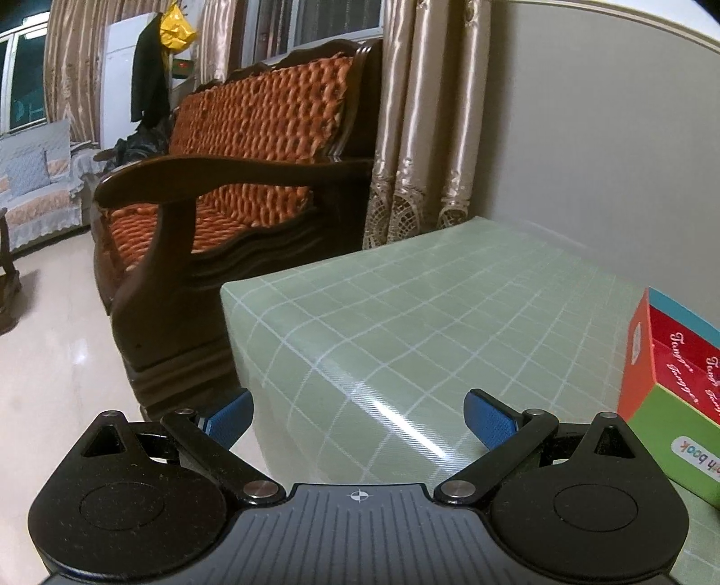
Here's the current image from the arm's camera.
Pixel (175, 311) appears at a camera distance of 57 cm.
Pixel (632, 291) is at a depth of 45 cm.
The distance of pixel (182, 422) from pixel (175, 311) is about 58 cm.
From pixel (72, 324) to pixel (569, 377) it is 155 cm.
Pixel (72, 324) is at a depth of 100 cm.
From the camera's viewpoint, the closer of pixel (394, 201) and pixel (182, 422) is pixel (182, 422).
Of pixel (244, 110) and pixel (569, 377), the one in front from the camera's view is pixel (569, 377).
